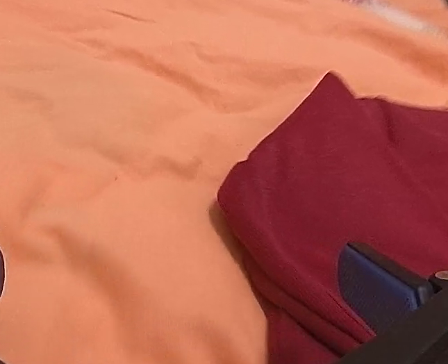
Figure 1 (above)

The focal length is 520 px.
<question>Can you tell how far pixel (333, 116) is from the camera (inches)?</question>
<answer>About 12.4 inches.</answer>
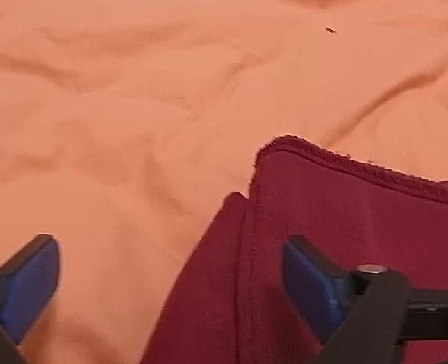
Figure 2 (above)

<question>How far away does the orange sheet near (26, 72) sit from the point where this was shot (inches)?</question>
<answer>About 11.8 inches.</answer>
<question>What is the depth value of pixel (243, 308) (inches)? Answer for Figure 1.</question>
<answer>I'd say 7.6 inches.</answer>
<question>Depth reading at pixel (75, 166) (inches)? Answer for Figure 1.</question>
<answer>Its depth is about 9.1 inches.</answer>
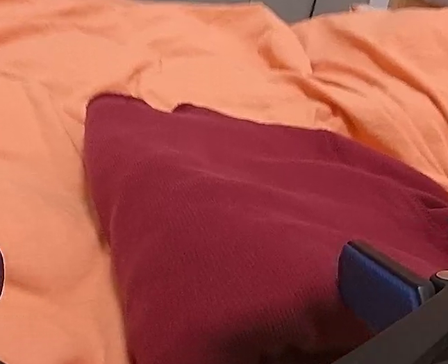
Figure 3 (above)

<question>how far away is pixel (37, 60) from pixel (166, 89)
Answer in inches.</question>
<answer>My estimate is 4.5 inches.</answer>
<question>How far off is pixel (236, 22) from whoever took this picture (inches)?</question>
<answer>Depth: 26.4 inches.</answer>
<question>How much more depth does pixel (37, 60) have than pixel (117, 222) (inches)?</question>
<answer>Just about 7.4 inches.</answer>
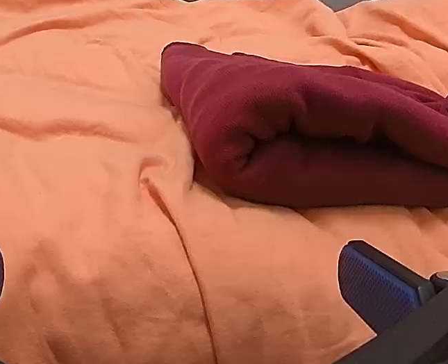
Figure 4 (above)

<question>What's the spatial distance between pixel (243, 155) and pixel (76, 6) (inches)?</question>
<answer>It's about 20.2 inches.</answer>
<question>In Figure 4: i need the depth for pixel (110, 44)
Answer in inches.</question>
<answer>Looks like 20.1 inches.</answer>
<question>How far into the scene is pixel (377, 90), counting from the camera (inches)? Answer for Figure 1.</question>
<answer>It's about 15.5 inches away.</answer>
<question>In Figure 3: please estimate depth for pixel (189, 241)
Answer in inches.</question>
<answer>Roughly 7.1 inches.</answer>
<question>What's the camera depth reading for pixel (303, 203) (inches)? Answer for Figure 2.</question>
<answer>Pixel (303, 203) sits about 7.7 inches away.</answer>
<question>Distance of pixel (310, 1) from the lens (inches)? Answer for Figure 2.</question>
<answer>17.4 inches.</answer>
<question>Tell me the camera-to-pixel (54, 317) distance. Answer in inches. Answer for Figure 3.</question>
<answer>That's 7.6 inches.</answer>
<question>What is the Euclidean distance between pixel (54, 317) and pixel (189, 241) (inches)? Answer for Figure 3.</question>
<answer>2.5 inches or so.</answer>
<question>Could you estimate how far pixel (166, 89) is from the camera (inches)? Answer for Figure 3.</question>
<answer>Close to 17.1 inches.</answer>
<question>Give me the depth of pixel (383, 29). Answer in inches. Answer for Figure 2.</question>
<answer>16.5 inches from the camera.</answer>
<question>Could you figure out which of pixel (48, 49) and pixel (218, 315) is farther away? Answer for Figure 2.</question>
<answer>It would be pixel (48, 49).</answer>
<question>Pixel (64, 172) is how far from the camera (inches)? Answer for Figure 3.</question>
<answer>The depth is 11.8 inches.</answer>
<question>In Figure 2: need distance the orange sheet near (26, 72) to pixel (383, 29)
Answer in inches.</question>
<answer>Roughly 11.6 inches in a straight line.</answer>
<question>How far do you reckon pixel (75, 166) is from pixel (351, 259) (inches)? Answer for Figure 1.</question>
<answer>The distance is about 5.6 inches.</answer>
